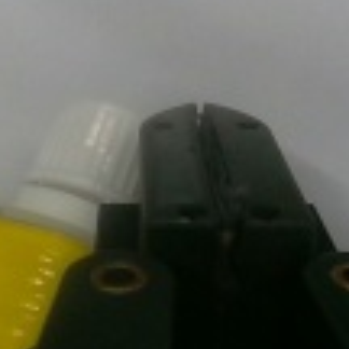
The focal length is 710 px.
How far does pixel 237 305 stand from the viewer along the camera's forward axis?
7.7 cm

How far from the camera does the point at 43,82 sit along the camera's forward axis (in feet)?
0.422

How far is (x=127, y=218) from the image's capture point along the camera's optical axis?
86mm

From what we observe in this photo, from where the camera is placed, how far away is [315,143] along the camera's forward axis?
12.8 cm

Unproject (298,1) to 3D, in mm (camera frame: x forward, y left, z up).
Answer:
(140, -25, 35)

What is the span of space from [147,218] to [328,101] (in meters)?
0.066

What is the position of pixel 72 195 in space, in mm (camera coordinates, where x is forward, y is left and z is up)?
(92, 13, -3)

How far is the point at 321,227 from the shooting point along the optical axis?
0.083 meters

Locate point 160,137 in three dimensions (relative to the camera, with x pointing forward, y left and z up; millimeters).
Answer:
(90, 2, 5)

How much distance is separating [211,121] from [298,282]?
0.091 feet

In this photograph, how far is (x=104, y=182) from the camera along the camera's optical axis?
9.0cm

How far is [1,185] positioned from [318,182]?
0.180 ft

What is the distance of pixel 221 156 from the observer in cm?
8.7

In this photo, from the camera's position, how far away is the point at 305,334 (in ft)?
0.235

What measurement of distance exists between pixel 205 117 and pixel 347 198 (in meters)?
0.040

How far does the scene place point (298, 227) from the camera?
0.248 ft

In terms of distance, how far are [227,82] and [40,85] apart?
0.114ft

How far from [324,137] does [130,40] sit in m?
0.040
